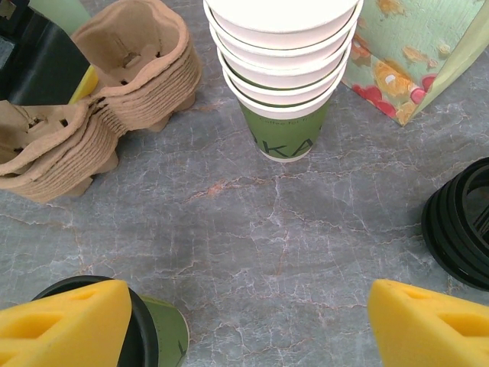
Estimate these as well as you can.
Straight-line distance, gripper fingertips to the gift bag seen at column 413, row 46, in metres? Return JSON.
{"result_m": 0.231}
